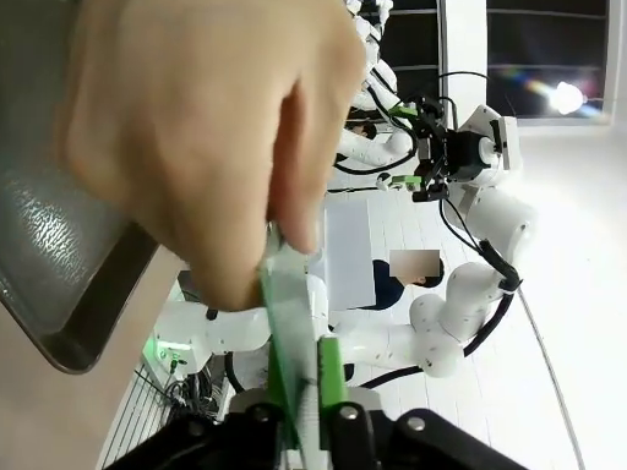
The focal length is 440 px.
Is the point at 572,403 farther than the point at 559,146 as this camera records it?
No

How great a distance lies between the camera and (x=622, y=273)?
317.7cm

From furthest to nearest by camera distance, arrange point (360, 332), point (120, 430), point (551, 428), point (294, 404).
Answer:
point (551, 428) > point (360, 332) > point (120, 430) > point (294, 404)

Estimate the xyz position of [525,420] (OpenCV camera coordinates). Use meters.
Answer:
(1.387, 1.215, 2.485)

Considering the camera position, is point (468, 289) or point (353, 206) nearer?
point (468, 289)

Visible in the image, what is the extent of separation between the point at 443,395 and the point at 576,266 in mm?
1737

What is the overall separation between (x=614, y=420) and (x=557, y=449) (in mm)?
470

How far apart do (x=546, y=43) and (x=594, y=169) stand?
1807 millimetres

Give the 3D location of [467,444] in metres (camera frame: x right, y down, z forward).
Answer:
(0.037, 0.051, 0.094)

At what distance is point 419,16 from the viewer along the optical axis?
16.475 feet

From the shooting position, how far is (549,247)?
361.4cm

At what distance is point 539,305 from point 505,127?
3109 millimetres

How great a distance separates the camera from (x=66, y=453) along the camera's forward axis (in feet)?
1.412

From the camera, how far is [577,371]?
2.640 metres

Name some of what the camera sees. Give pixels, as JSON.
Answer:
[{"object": "offered PCB", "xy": [285, 320]}]

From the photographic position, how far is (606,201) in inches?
153.98

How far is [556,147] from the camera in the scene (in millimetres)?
4796

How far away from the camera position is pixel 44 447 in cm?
39.4
